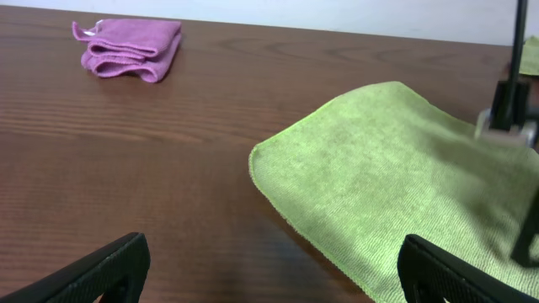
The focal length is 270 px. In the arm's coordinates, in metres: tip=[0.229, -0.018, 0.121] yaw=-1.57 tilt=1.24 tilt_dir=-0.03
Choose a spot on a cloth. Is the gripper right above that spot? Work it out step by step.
Cloth: at (133, 45)
Going straight down, the gripper lands: below the image
Gap right in the image ≈ -0.180 m
Gap up in the image ≈ 0.315 m
Image right, in the arm's axes = (cos(yaw), sin(yaw)) = (cos(-1.57), sin(-1.57)) = (0.001, -1.000)
Image up, in the arm's axes = (-sin(yaw), cos(yaw)) = (1.000, 0.001)
Move = gap right · image right + gap up · image up = -0.180 · (0.001, -1.000) + 0.315 · (1.000, 0.001) = (0.315, 0.180) m
Goal = tip + move = (0.229, -0.018) + (0.315, 0.180) = (0.544, 0.162) m
Distance to move = √(0.315² + 0.180²) = 0.363 m
Lined up (within 0.02 m)? 0.363 ≥ 0.02, so no
